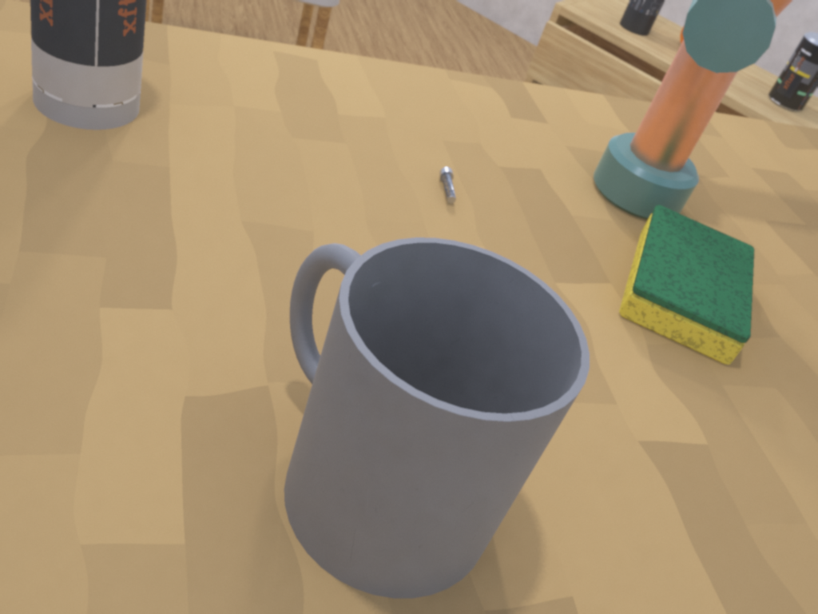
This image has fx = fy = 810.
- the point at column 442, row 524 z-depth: 281 mm
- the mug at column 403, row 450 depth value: 259 mm
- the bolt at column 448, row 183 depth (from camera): 537 mm
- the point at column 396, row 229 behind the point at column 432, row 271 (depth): 179 mm
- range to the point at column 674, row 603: 346 mm
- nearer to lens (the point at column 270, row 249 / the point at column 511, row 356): the point at column 511, row 356
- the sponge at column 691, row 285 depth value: 491 mm
